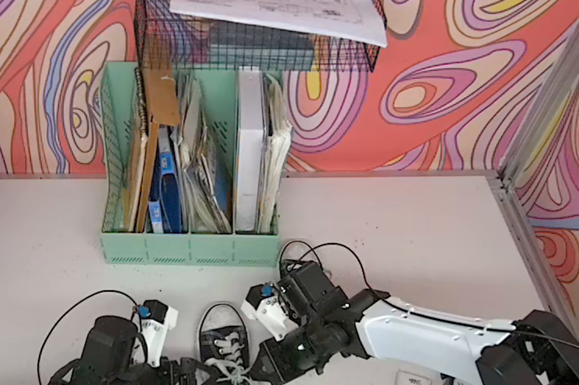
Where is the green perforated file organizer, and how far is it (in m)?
(118, 246), 1.040 m
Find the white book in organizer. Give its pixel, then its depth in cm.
(245, 220), 110.0 cm
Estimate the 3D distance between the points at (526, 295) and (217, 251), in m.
0.574
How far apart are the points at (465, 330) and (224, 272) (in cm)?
55.4
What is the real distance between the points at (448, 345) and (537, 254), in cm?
73.7
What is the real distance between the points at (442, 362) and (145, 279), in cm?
61.0
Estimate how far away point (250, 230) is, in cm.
111.7
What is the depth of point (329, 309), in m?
0.750
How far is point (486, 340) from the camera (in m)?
0.532
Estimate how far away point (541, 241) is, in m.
1.171
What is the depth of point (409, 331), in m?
0.608
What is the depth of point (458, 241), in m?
1.117
